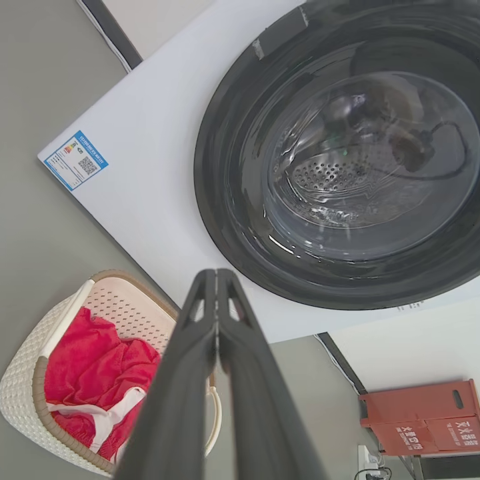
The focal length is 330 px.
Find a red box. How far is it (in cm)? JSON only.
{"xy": [425, 417], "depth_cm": 135.7}
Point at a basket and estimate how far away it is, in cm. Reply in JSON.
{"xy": [25, 393], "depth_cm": 35.5}
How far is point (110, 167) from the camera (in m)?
0.549
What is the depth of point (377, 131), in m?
0.464
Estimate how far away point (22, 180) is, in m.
0.567
